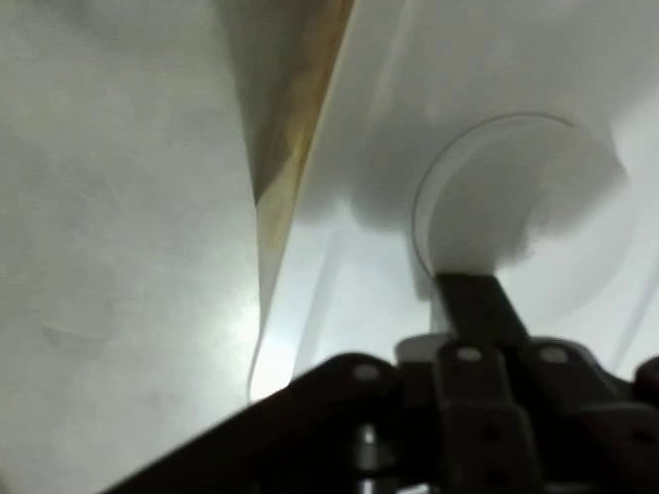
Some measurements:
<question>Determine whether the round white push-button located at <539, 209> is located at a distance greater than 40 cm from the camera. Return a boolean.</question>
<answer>false</answer>
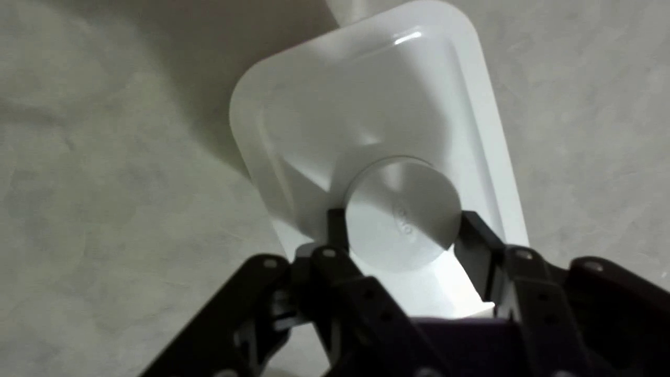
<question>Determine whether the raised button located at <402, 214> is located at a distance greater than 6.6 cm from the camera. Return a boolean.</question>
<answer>true</answer>
